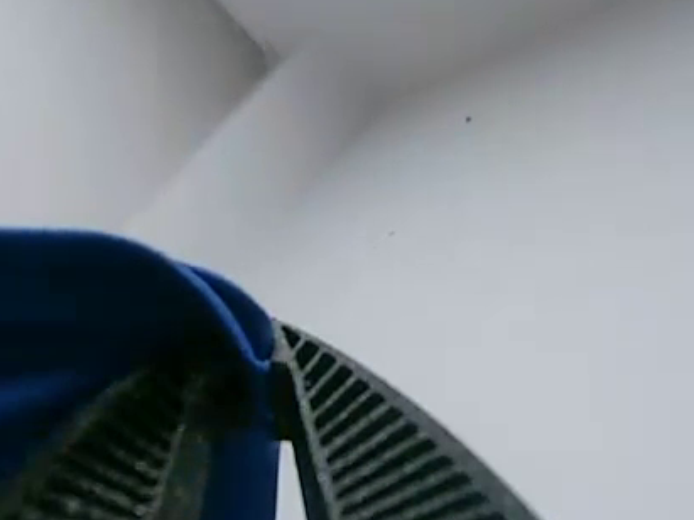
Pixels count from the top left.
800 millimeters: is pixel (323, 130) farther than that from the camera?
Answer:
Yes.
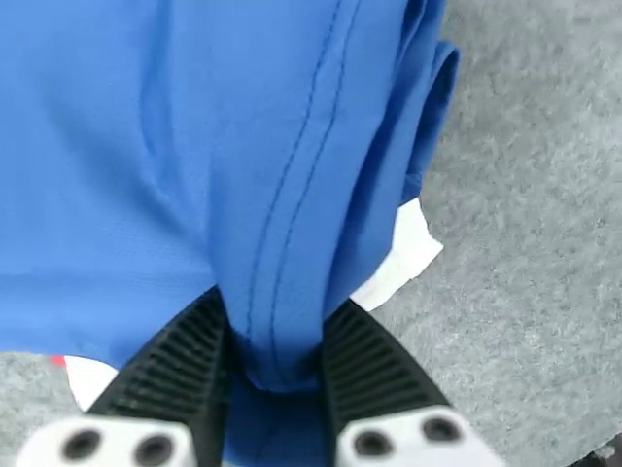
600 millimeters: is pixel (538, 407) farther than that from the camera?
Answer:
No.
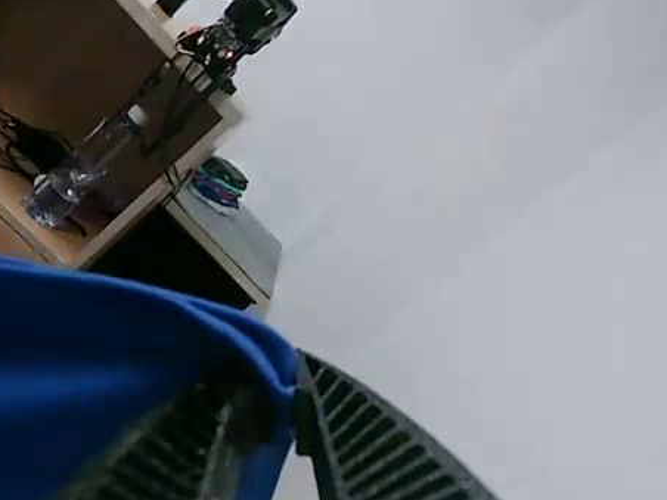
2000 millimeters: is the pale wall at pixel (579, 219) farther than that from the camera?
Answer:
No.
